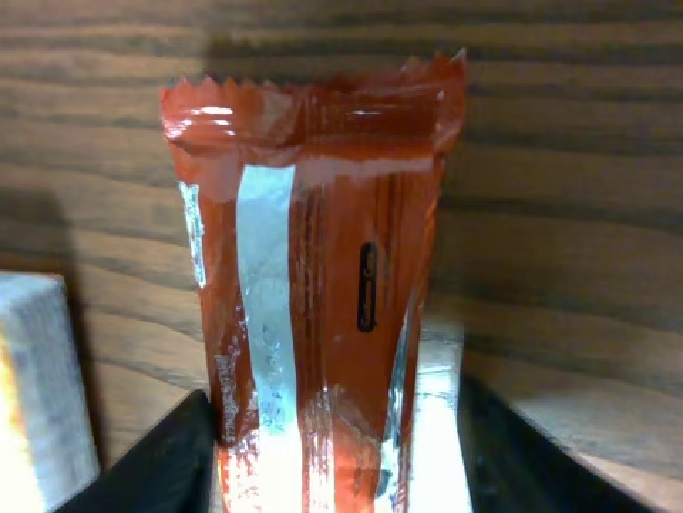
Q1. How far is it from the surface at (305,297) over to the surface at (279,435)? Tell me briefly.
A1. Somewhere around 2.7 centimeters.

Q2. How far is it from the surface at (621,255) over to the surface at (631,207)? Tell me briefly.
A2. Somewhere around 0.8 centimeters.

Q3. How far is it from the surface at (514,376) over to the surface at (535,257)? Tell me briefly.
A3. Somewhere around 2.4 centimeters.

Q4. Guess how far the surface at (305,297) is from the lens. Tell me briefly.
A4. It's roughly 7.2 centimeters from the lens.

Q5. does the surface at (631,207) exceed 4 centimeters in distance from the camera
Return a boolean.
A5. true

Q6. What's the distance from my viewpoint to the surface at (535,257)? Tell me briefly.
A6. 8.4 centimeters.

Q7. 20 centimeters — is the surface at (279,435) closer than that to the camera? Return a boolean.
A7. true

